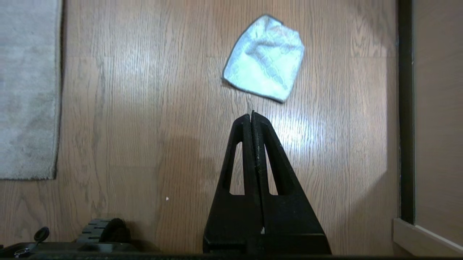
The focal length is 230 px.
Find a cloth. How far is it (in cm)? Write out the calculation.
Location: (265, 58)
Opposite edges: (252, 93), (281, 22)
Apparent size = sqrt((281 - 252)^2 + (93 - 22)^2) = 77 px
True size: about 20.0 cm
Distance from the camera = focal length * true size / apparent size = 230 * 20.0 / 77 = 59.7 cm
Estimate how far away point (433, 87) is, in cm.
48.7
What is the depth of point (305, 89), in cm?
61.4
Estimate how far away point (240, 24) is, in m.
0.629
